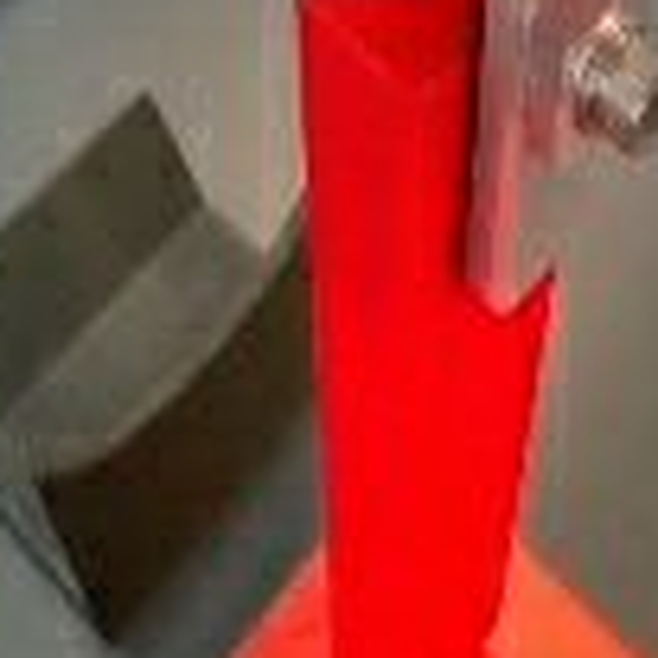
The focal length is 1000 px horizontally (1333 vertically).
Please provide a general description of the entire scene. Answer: A bright red upright piece dominates the centre of a blurry close-up view, with a lighter orange-red area at its base. To the left is a dark, angular object with a curved front edge, resting on a grey surface. A metallic bracket-like part with a shiny round fitting appears at the upper right.
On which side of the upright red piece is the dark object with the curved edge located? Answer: To its left
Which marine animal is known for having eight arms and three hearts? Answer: The octopus
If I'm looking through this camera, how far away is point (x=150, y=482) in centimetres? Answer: ~30.4 centimetres.
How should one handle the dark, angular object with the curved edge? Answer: It should be gripped carefully by its flat faces, avoiding the corners and edges in case they are sharp.
